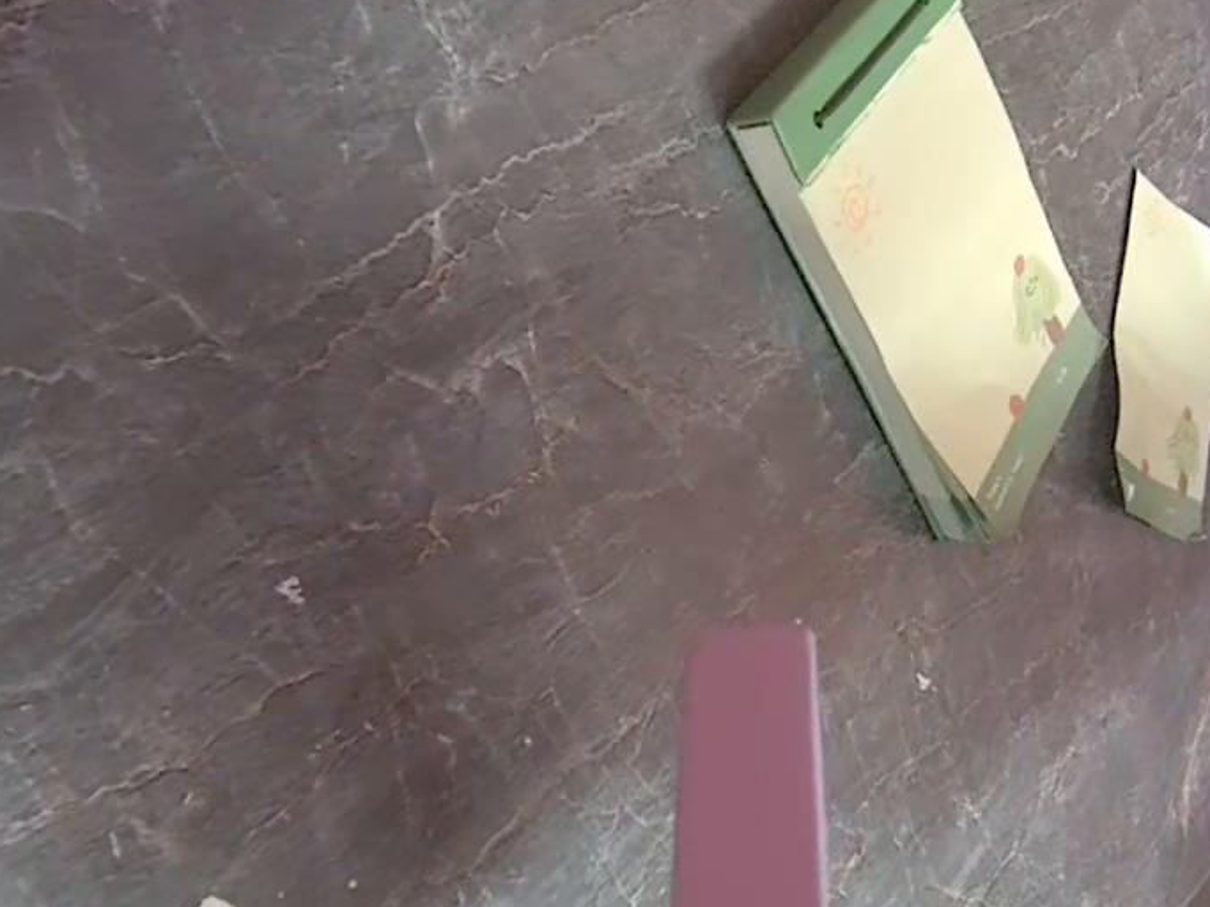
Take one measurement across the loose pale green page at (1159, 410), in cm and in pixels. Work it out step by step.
Real size ≈ 11.9 cm
Opposite edges: (1140, 517), (1195, 218)
Size in the image = √((1195 - 1140)² + (517 - 218)²) = 304 px
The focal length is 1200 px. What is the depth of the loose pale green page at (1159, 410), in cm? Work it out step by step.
Distance from the camera = focal length · real size / size in the image = 1200 · 11.9 / 304 = 47.0 cm
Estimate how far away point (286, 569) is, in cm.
23.4
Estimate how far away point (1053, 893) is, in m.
0.434
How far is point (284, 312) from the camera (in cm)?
23.2
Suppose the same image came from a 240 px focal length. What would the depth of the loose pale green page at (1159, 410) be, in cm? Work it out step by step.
Distance from the camera = focal length · real size / size in the image = 240 · 11.9 / 304 = 9.4 cm
